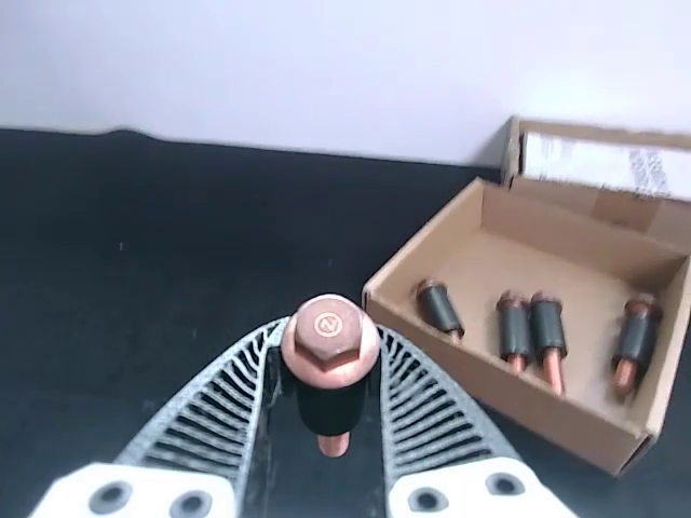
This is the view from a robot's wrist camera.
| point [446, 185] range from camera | 45 centimeters |
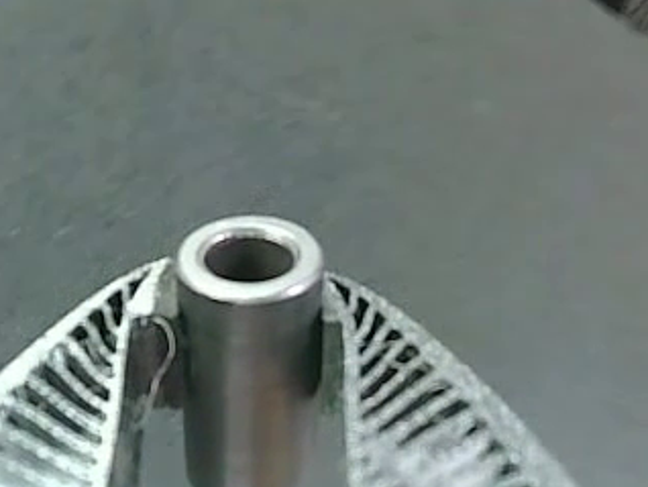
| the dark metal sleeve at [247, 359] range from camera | 12 centimeters |
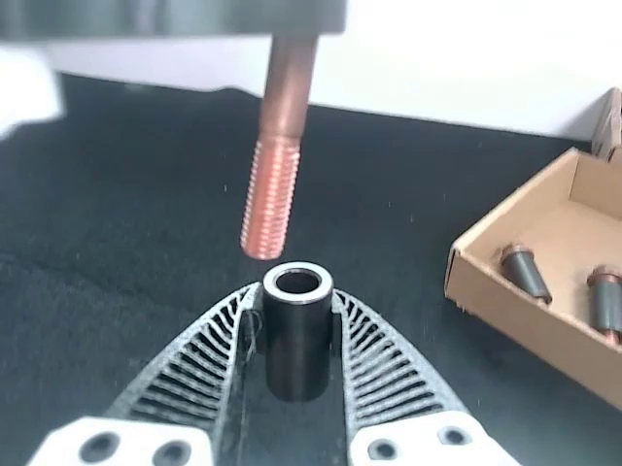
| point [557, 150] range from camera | 41 centimeters |
